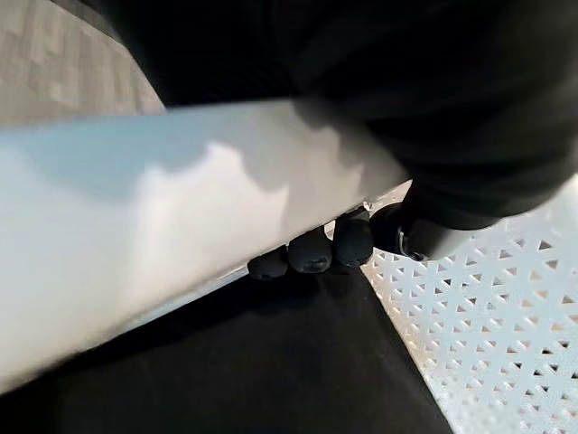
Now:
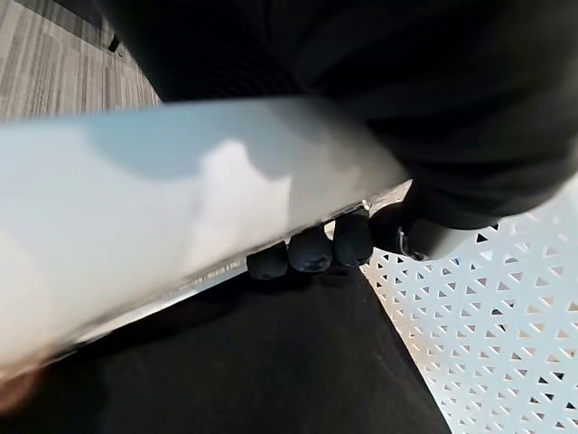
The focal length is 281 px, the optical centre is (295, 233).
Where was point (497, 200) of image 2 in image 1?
on the gripper
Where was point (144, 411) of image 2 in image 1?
moved
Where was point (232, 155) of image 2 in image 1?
moved
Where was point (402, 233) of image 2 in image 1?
on the gripper
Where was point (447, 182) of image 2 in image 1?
on the gripper
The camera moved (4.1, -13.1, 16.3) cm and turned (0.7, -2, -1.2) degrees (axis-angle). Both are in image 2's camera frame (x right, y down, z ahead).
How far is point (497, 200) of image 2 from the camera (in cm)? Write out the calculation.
Same point in image 1: it moves with the camera, so can't triangulate
Depth by eye: about 7.0 cm
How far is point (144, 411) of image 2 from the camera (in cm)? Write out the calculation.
Same point in image 1: it moved, so can't triangulate
Depth by eye: about 9.8 cm
